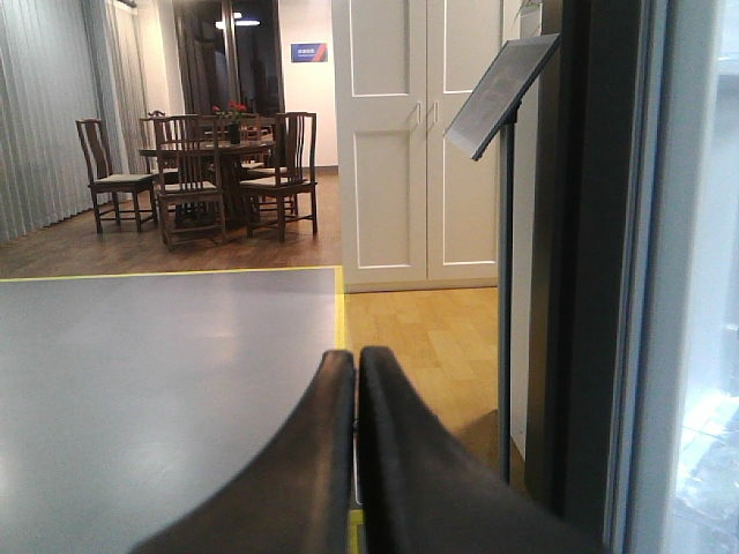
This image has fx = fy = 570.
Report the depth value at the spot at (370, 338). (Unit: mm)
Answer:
From where the picture was taken, the spot at (370, 338) is about 2712 millimeters away.
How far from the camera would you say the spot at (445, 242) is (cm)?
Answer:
The spot at (445, 242) has a depth from the camera of 334.5 centimeters.
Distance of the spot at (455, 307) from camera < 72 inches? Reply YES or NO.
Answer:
NO
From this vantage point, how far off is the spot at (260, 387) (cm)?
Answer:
In this image, the depth of the spot at (260, 387) is roughly 226.6 centimeters.
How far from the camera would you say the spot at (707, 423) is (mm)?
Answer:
From the viewpoint of this photo, the spot at (707, 423) is 583 millimeters away.
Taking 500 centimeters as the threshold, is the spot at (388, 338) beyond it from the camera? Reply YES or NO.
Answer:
NO
